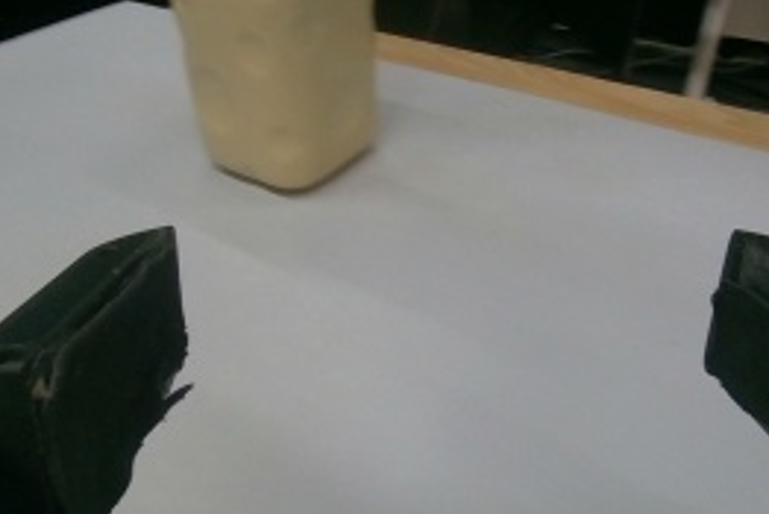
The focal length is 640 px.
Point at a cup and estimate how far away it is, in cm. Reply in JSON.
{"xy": [277, 63], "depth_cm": 29.8}
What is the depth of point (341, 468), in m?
0.21
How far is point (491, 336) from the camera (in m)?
0.26
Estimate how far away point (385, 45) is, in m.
0.57
